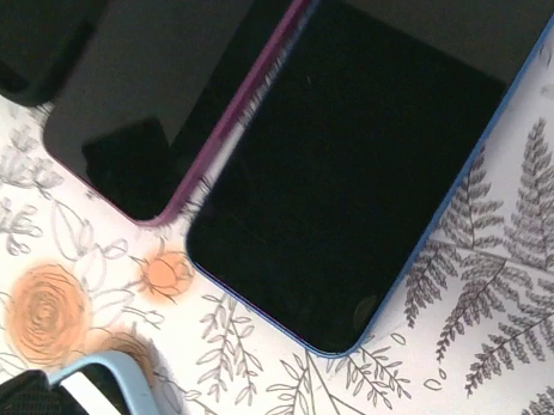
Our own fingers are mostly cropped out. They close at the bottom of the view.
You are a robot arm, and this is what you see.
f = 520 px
end effector lateral offset to the phone case at <116, 361> (cm):
7 left
end effector to the phone case at <116, 361> axial (cm):
7
